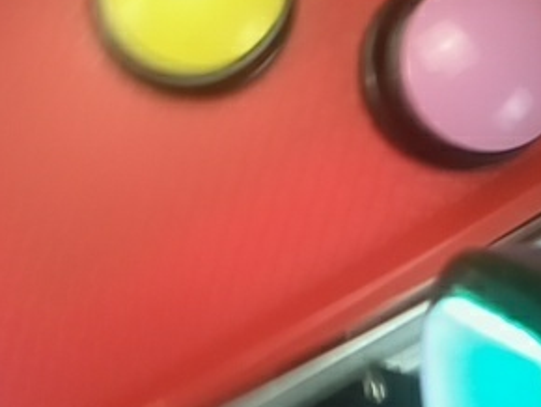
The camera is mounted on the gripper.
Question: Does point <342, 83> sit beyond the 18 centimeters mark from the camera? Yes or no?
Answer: yes

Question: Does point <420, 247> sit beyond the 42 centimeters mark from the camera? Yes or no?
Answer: no

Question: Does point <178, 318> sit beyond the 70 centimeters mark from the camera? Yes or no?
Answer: no

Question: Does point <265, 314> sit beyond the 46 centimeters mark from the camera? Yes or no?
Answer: no

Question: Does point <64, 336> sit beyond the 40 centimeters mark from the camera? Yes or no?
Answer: no

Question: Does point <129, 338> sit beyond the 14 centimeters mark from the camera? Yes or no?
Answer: yes

